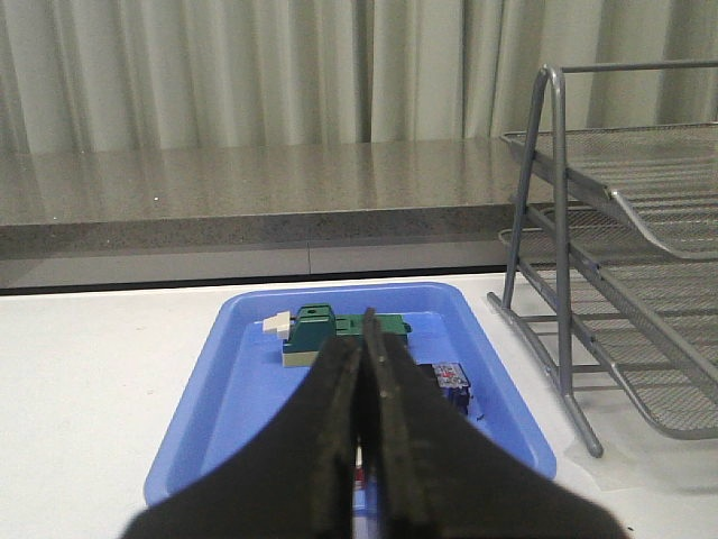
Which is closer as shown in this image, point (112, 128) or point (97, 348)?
point (97, 348)

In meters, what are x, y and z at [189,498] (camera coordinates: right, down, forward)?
(-0.019, 0.028, 0.062)

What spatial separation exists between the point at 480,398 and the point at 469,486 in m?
0.416

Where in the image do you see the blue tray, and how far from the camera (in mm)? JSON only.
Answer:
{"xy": [241, 383], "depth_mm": 501}

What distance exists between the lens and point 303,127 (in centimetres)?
115.9

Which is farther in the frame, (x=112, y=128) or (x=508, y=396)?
(x=112, y=128)

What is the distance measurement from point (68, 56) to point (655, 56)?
118.6 centimetres

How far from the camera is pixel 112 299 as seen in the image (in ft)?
2.290

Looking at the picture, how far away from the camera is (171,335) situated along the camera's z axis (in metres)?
0.603

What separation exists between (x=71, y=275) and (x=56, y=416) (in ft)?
0.966

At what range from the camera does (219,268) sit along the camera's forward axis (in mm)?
725

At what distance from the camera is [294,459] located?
70 mm

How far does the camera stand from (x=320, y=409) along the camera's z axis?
84 mm

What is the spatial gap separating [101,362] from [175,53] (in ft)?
2.564

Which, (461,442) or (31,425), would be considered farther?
(31,425)

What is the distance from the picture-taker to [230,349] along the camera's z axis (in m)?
0.539

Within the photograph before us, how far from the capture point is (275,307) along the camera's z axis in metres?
0.615

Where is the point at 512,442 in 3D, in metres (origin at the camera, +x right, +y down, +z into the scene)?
(0.108, 0.141, 0.394)
